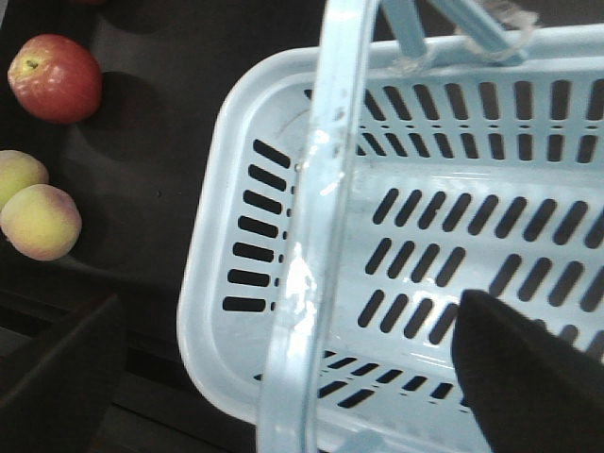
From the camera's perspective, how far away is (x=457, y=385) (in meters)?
0.302

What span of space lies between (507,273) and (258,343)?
0.176 m

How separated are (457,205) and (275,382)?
26.4 cm

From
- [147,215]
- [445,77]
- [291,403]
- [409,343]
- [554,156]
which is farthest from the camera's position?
[147,215]

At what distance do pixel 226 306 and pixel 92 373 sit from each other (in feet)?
0.606

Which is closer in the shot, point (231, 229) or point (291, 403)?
point (291, 403)

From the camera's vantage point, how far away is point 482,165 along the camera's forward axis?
1.096 ft

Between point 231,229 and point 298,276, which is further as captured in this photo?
point 231,229

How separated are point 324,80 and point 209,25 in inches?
16.74

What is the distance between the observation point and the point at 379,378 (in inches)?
11.62

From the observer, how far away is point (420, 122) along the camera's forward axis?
0.289 meters

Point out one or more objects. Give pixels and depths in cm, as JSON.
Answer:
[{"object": "handle", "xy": [322, 189], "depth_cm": 12.4}]

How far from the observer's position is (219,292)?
27.0 centimetres

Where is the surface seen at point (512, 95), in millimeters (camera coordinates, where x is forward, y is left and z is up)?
(237, -111, 55)

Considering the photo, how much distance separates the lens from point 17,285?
21.67 inches

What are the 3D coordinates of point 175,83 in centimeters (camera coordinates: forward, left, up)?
(51.7, 12.8, 13.5)

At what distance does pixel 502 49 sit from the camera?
0.205 metres

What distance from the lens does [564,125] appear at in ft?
0.835
